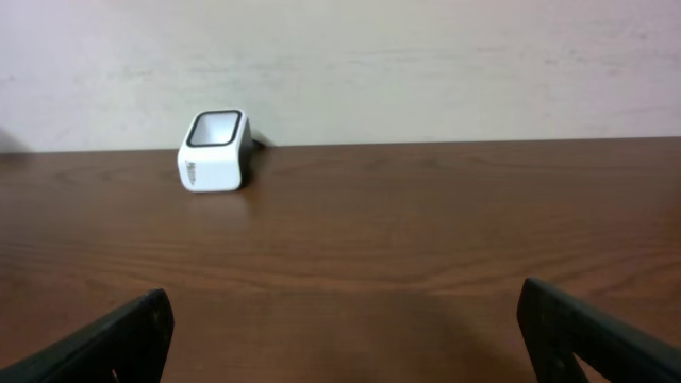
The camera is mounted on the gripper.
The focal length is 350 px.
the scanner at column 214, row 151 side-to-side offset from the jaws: left by 7 inches
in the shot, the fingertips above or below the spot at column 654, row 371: above
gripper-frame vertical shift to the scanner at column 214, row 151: down by 3 inches
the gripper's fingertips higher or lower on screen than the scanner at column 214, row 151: lower
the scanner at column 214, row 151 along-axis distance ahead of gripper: 15 inches
